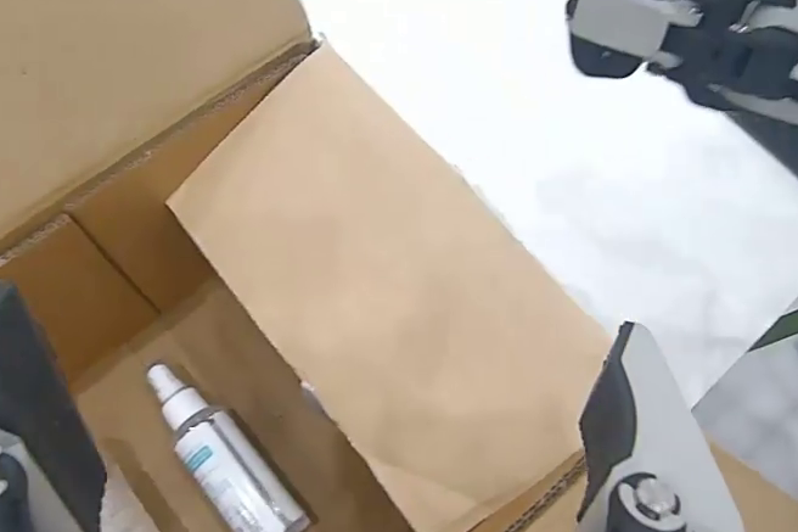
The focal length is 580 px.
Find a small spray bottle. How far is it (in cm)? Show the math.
Location: (225, 472)
Edge pixels: (192, 477), (245, 436)
Size in pixels = √((245 - 192)² + (477 - 436)²) = 67 px
True size ≈ 4.0 cm
Distance = focal length × true size / size in pixels = 580 × 4.0 / 67 = 34.6 cm
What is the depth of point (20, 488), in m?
0.08
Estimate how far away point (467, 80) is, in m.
0.49
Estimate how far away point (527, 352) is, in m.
0.25
